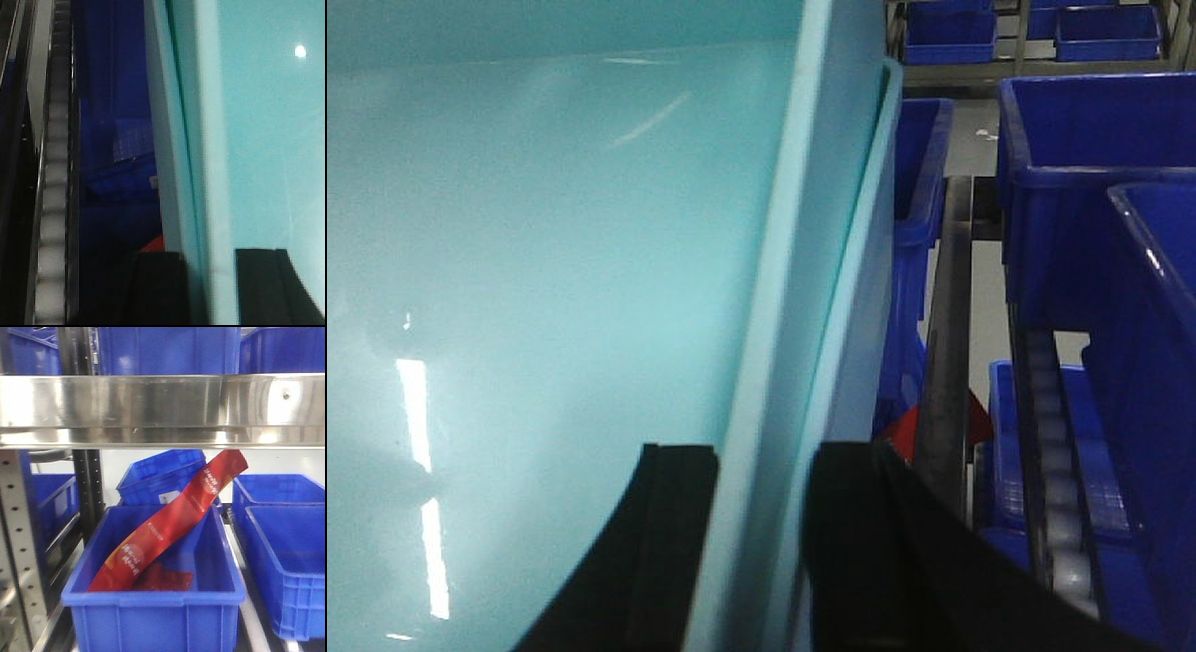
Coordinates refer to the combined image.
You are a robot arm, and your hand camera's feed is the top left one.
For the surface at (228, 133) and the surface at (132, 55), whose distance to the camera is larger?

Probably the surface at (132, 55).

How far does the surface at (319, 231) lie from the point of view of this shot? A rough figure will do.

It's 20 cm away.

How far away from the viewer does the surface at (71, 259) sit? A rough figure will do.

It's 48 cm away.

